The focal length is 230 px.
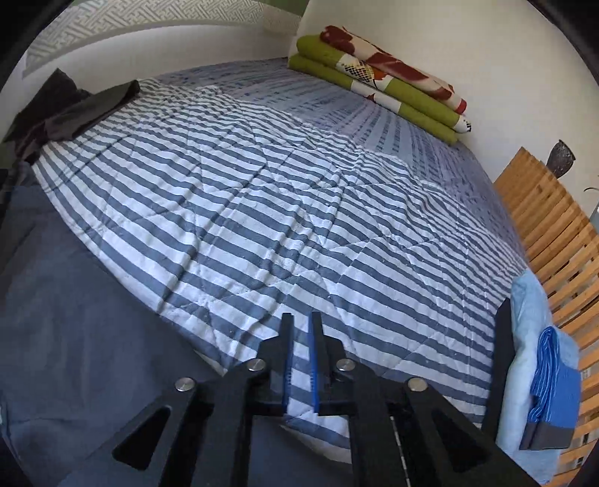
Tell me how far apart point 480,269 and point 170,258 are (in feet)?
1.312

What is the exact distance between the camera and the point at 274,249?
19.6 centimetres

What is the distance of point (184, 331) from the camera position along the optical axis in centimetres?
13.9

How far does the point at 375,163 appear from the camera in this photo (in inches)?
13.52

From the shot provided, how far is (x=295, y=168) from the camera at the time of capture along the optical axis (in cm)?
27.3

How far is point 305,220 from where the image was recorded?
225 millimetres

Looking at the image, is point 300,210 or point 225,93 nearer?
point 300,210

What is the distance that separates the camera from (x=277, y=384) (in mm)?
68

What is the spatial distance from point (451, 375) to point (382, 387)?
17.3 cm

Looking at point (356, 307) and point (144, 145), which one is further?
point (144, 145)

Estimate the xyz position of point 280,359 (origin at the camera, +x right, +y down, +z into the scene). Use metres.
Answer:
(-0.007, 0.036, 0.079)

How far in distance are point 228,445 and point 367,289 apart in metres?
0.176

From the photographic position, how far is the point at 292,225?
216 millimetres

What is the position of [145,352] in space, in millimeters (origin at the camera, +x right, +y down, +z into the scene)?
(-92, 55, 107)

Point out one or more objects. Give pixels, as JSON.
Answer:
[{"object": "slatted headboard", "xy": [554, 232]}, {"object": "vase", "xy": [560, 159]}]

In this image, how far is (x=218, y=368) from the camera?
0.132 meters

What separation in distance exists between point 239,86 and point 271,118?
27.0 cm

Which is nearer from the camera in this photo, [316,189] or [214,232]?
[214,232]
